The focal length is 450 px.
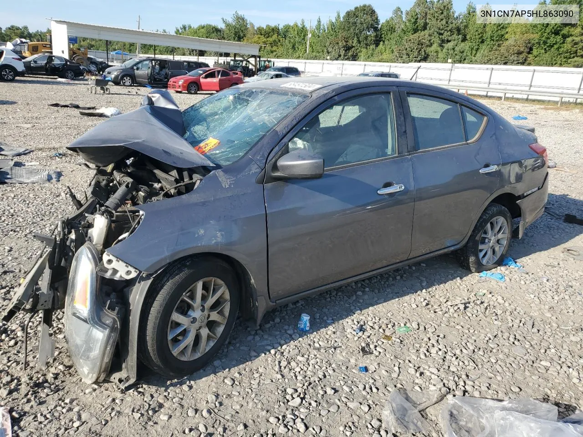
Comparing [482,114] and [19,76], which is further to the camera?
[19,76]

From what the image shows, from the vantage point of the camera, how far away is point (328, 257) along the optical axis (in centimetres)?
329

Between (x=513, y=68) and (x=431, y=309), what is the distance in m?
33.4

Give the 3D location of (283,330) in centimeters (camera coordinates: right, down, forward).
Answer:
(-6, 86, 344)

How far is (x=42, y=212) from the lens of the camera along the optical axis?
5453mm

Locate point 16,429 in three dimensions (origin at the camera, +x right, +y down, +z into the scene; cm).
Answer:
(-146, 112, 238)

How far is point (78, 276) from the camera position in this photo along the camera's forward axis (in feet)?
8.57

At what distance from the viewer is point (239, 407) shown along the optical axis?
2.65m

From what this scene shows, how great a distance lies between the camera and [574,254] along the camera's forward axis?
5125 mm

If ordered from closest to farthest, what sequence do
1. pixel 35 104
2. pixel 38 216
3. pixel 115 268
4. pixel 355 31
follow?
pixel 115 268 < pixel 38 216 < pixel 35 104 < pixel 355 31

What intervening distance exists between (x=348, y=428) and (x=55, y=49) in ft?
142

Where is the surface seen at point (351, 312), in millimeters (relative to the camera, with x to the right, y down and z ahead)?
(504, 786, 3744)

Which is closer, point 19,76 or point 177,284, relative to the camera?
point 177,284

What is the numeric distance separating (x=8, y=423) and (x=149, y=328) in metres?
0.85

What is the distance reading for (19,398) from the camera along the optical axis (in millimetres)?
2586

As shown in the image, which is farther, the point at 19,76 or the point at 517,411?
the point at 19,76

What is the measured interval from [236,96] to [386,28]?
259 ft

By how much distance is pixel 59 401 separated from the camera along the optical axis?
259 cm

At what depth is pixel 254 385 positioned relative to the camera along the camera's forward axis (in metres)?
2.84

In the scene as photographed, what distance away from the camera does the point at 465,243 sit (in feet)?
14.1

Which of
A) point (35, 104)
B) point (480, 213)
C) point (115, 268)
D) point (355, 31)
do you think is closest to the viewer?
point (115, 268)

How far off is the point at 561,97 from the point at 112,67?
26.1m

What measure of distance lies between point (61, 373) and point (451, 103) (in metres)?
3.80
